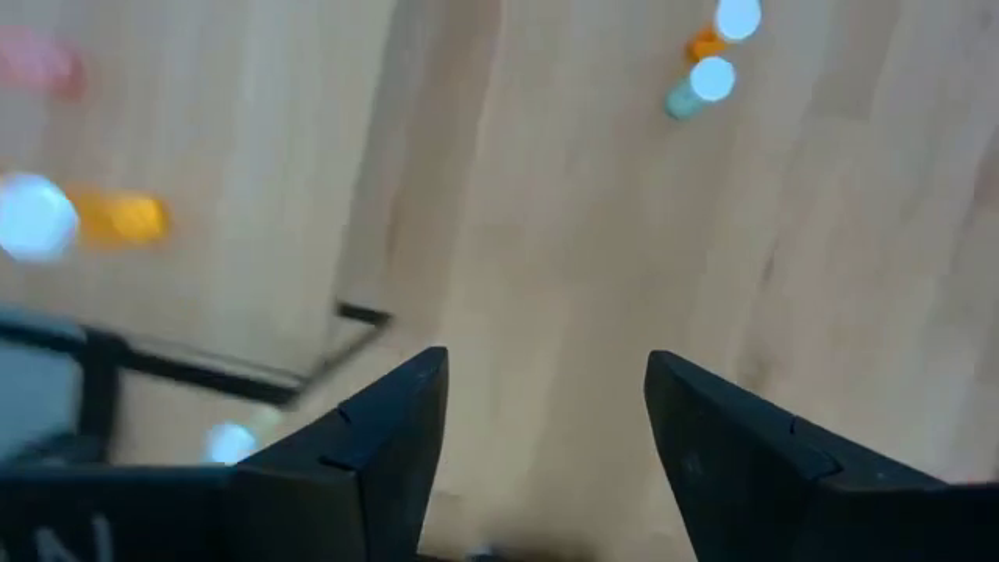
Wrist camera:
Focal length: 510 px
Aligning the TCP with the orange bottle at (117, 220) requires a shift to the left.
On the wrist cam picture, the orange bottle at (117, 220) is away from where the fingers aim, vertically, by nine millimetres up.
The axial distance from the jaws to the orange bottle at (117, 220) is one hundred eleven millimetres.
